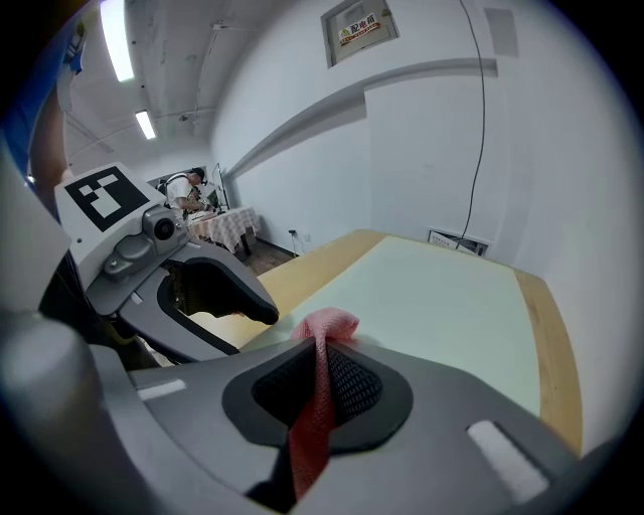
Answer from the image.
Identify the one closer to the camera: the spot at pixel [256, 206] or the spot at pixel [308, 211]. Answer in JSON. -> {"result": "spot at pixel [308, 211]"}
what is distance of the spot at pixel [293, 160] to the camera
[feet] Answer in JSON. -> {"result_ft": 4.3}
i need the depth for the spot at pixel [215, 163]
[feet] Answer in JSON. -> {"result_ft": 10.2}
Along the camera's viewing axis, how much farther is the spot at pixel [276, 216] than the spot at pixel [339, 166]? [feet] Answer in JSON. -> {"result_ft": 3.3}
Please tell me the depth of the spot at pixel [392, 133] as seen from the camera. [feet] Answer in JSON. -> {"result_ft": 1.9}
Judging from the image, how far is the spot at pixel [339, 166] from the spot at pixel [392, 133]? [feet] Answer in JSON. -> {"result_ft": 1.6}
